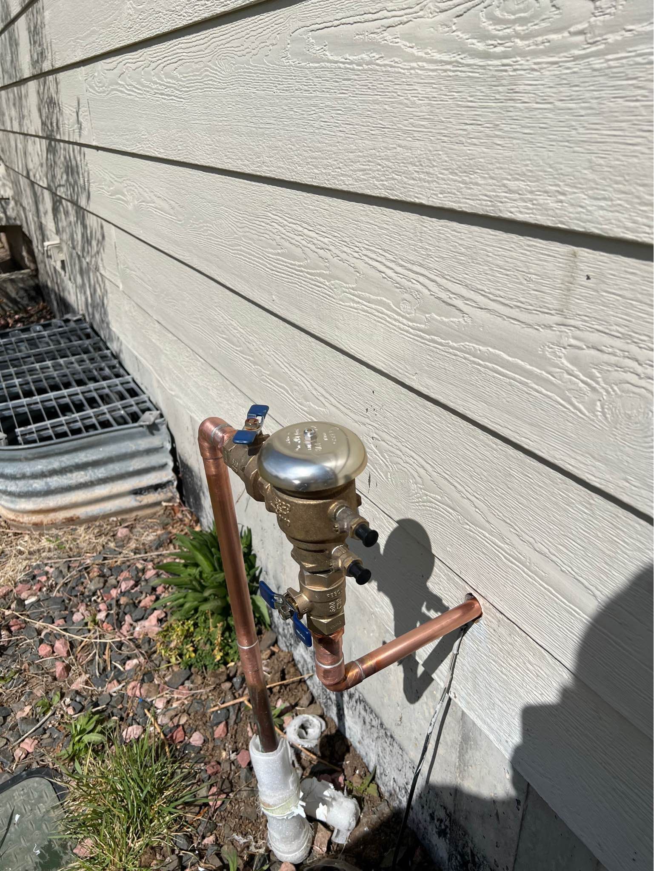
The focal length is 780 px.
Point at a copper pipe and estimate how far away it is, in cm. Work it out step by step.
Location: (235, 574)
Endpoints: (208, 417), (269, 752)
Apparent size = √((269 − 208)² + (752 − 417)²) = 341 px
Actual size ≈ 38.7 cm
Distance = focal length × actual size ÷ apparent size = 780 × 38.7 ÷ 341 = 88.5 cm
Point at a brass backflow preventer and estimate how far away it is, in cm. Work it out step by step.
Location: (315, 530)
Endpoints: (252, 408), (385, 664)
Apparent size = √((385 − 252)² + (664 − 408)²) = 288 px
Actual size ≈ 25.8 cm
Distance = focal length × actual size ÷ apparent size = 780 × 25.8 ÷ 288 = 69.9 cm
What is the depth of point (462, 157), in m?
0.64
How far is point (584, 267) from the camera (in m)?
0.59
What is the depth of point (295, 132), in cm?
82.1
